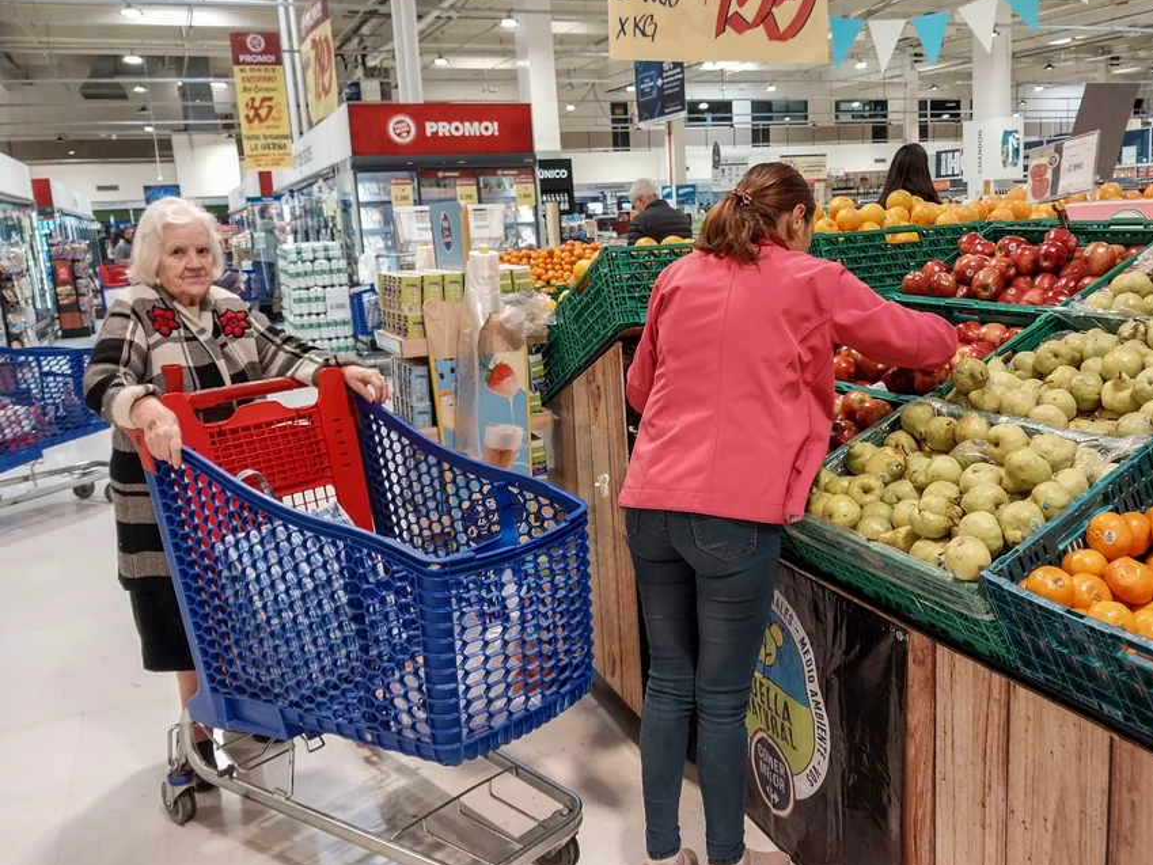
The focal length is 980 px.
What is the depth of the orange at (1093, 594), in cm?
163.0
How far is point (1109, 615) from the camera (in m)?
1.575
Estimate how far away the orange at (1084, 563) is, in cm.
169.0
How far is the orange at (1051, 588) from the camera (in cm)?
161.3
